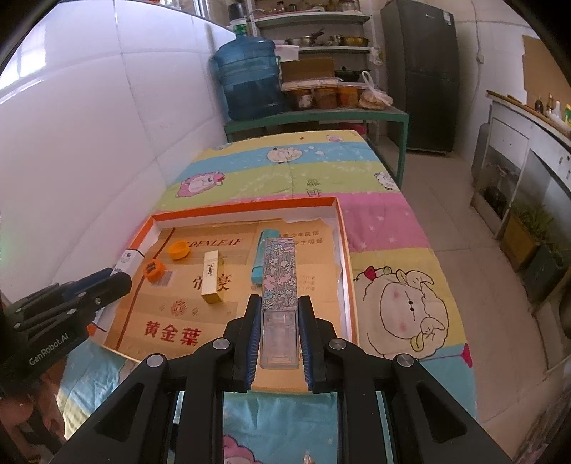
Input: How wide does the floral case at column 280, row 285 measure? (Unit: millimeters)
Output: 19
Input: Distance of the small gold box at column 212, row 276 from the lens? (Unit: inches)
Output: 8.8
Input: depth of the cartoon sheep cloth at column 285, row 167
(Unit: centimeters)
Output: 43.8
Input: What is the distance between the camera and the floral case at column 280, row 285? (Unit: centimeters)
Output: 12.1
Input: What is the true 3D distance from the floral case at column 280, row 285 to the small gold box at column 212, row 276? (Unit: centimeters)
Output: 12.6
